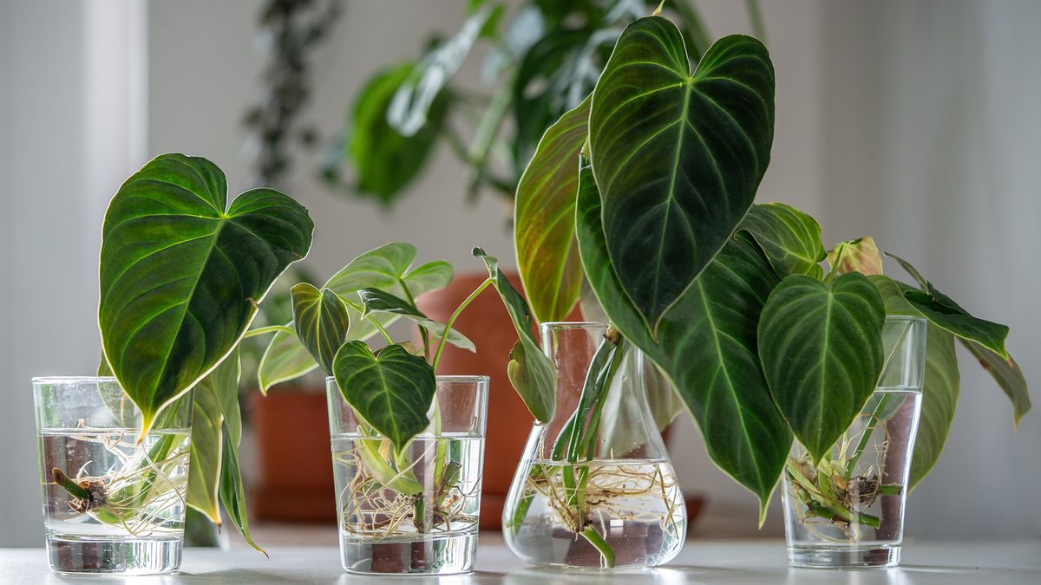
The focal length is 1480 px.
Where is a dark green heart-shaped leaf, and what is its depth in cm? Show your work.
Pixel: (704, 350)
Edges: (586, 165), (780, 475)
Size in the image = sqrt((780 - 586)**2 + (475 - 165)**2) = 366 px
Physical size ~ 16.7 cm
Depth = focal length * physical size / size in the image = 1480 * 16.7 / 366 = 67.5 cm
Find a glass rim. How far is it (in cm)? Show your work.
Pixel: (444, 378)
Edges: (326, 378), (490, 376)
Size in the image = sqrt((490 - 326)**2 + (378 - 376)**2) = 164 px
Physical size ~ 7.9 cm
Depth = focal length * physical size / size in the image = 1480 * 7.9 / 164 = 71.3 cm
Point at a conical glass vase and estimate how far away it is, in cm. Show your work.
Pixel: (594, 464)
Edges: (592, 322), (597, 566)
Size in the image = sqrt((597 - 592)**2 + (566 - 322)**2) = 244 px
Physical size ~ 12.3 cm
Depth = focal length * physical size / size in the image = 1480 * 12.3 / 244 = 74.6 cm
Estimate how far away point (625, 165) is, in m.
0.661
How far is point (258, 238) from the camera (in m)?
0.677
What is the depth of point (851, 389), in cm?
66.7
